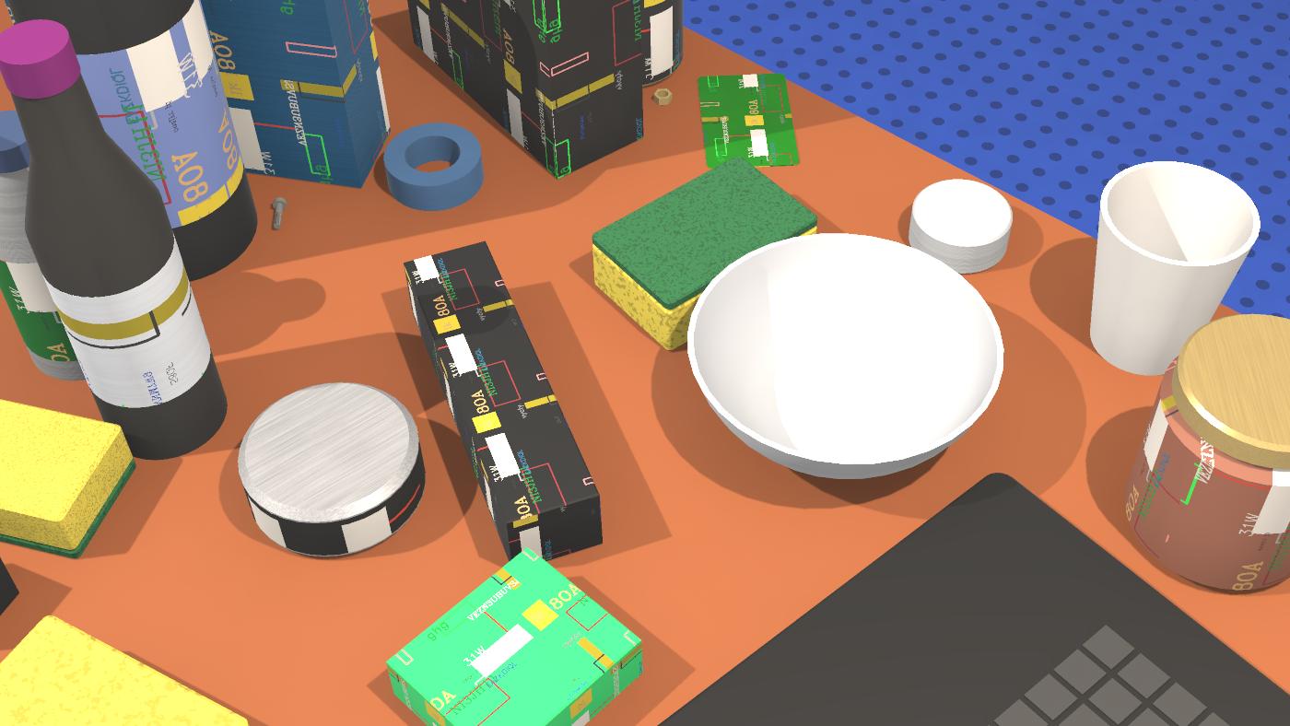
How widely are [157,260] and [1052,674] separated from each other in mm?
434

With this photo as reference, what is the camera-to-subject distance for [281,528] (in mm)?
742

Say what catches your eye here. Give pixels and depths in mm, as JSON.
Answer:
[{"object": "box", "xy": [503, 405], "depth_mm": 766}, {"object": "card", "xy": [747, 120], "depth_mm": 964}]

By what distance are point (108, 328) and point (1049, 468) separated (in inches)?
17.66

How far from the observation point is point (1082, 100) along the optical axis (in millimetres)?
1989

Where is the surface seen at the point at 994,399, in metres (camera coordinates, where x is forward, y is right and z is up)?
(0.814, 0.177, -0.018)

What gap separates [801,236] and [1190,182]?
0.639ft

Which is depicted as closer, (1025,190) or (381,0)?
(381,0)

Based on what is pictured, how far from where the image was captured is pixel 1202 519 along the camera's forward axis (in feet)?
2.303

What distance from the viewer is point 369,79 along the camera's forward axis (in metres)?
0.917

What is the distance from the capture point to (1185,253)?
82.4 cm

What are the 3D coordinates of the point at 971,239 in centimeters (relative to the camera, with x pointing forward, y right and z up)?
(86.0, 17.5, 6.6)

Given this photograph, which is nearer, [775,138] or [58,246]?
[58,246]

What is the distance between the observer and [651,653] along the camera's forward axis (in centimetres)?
71.8

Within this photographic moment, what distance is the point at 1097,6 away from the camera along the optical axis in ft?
6.953

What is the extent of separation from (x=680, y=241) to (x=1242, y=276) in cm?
113.6

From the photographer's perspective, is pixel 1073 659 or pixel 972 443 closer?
pixel 1073 659

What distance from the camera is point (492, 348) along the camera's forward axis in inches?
31.14
